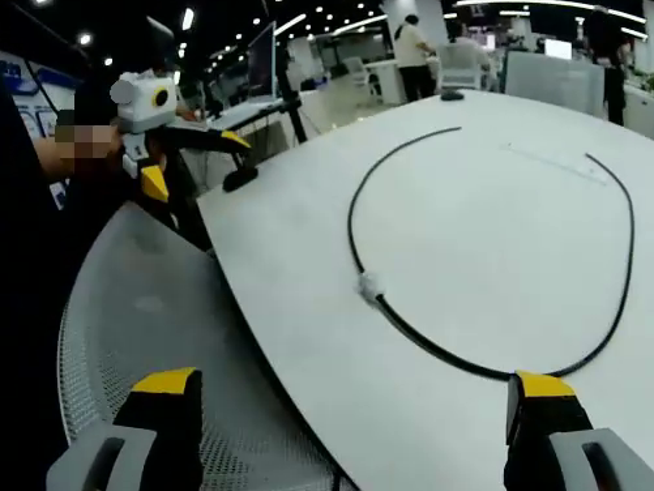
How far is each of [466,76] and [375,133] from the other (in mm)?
2552

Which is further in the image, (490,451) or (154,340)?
(154,340)

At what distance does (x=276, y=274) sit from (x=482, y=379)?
0.264m

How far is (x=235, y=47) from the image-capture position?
4.362 meters

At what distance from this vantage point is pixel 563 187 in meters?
0.329

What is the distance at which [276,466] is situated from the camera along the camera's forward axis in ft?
0.518

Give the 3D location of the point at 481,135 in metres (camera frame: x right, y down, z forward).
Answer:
(0.363, -0.264, 0.547)

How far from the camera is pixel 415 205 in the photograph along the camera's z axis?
0.387 metres

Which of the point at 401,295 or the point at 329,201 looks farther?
the point at 329,201

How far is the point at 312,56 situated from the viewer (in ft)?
15.212

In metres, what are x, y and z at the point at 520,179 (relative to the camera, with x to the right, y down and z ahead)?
(0.325, -0.112, 0.375)

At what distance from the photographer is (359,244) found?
13.87 inches

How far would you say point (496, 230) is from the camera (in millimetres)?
303

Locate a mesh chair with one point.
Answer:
[150, 324]

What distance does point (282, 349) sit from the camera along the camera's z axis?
258mm

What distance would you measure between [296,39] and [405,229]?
19.388 ft

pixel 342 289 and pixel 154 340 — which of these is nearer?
pixel 154 340

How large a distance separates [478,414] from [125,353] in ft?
0.969
